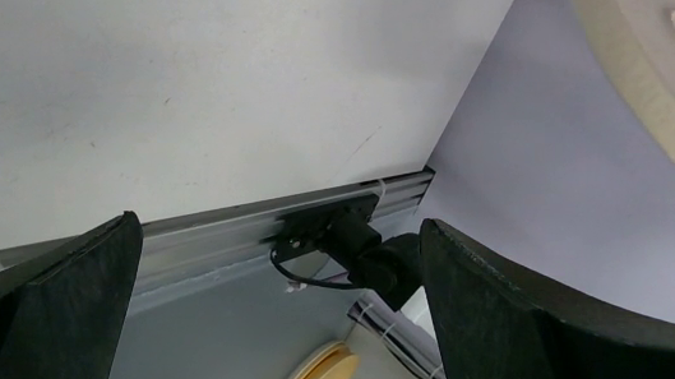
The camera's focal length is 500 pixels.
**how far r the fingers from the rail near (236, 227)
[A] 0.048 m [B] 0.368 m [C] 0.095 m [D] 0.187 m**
B

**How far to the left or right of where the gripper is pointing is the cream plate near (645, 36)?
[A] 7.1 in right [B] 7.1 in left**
A

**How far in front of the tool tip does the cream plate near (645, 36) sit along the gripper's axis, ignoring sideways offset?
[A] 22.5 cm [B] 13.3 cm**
B

